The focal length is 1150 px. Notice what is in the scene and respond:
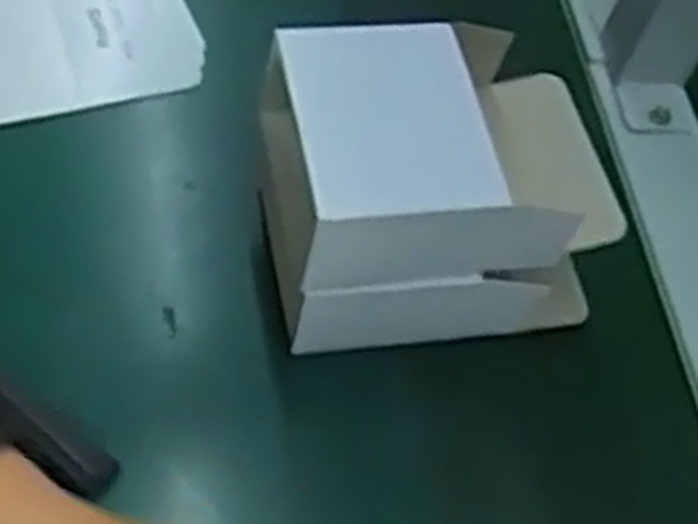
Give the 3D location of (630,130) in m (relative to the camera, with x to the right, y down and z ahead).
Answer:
(0.150, -0.072, 0.664)

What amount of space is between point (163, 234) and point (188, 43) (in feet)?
0.352

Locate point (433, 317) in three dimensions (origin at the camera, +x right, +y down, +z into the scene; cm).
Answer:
(3.7, 2.6, 54.6)

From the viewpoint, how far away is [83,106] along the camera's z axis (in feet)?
2.012

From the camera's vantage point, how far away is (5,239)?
2.100 ft

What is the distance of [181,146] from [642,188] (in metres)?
0.251

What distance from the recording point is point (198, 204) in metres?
0.620

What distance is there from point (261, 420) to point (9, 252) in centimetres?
17.4

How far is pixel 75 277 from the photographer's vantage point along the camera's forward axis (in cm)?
64.6

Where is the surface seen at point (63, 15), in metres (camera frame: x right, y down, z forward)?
(-0.161, -0.138, 0.630)

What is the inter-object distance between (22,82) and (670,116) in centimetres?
35.3

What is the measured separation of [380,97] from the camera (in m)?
0.516

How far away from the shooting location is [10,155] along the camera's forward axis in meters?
0.626

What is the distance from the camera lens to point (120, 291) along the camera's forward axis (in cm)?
64.1

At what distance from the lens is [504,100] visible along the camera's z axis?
57.8 centimetres

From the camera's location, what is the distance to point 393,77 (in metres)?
0.519

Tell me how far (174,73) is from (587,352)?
261mm
